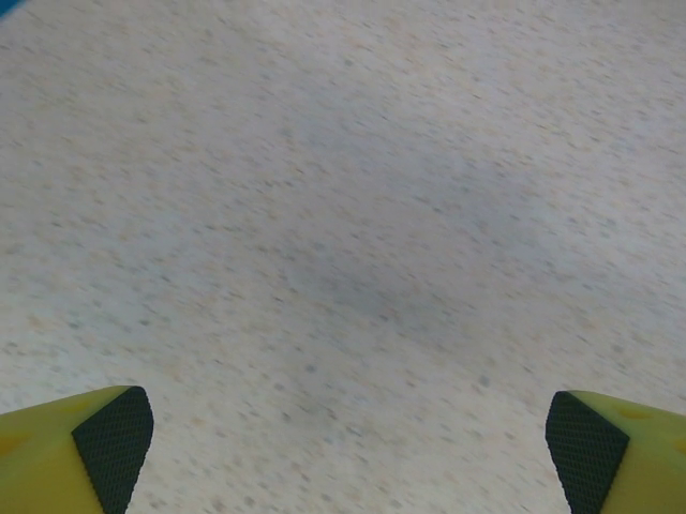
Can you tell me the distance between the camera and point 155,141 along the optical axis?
26.6 cm

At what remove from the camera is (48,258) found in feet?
0.760

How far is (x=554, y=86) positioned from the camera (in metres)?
0.314

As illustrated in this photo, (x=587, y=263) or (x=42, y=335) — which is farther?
(x=587, y=263)

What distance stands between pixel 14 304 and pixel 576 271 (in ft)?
1.061

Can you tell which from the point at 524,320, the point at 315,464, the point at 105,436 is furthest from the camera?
the point at 524,320

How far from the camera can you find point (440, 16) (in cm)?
33.1

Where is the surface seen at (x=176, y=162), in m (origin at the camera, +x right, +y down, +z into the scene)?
(-0.105, -0.059, 0.261)

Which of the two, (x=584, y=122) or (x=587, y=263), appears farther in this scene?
(x=584, y=122)

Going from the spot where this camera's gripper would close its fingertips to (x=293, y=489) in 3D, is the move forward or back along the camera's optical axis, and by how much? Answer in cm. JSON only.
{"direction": "forward", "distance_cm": 10.7}

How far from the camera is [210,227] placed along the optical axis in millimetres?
247

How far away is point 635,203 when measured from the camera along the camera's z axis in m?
0.281

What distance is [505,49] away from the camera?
1.063 feet

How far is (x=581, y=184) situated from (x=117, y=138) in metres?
0.309

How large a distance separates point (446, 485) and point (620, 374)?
12.0 centimetres

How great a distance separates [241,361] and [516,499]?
0.156 metres

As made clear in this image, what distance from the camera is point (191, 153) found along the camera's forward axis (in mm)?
265

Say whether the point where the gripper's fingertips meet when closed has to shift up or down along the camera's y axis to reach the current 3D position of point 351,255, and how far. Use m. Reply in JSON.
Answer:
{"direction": "up", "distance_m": 0.035}

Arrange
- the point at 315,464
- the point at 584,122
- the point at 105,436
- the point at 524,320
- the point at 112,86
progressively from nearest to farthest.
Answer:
the point at 105,436, the point at 315,464, the point at 524,320, the point at 112,86, the point at 584,122

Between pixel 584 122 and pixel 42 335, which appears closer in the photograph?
pixel 42 335

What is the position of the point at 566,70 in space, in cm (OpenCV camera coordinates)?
(17.4, -14.5, 32.2)

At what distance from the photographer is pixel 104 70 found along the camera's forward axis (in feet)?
0.929

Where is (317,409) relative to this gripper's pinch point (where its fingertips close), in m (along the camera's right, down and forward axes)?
(-0.014, 0.045, 0.122)

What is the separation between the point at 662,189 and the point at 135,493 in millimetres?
370

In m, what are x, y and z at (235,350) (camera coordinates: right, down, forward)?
(-0.057, 0.050, 0.222)

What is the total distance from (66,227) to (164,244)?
5.7 centimetres

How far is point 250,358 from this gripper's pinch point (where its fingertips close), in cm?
13.9
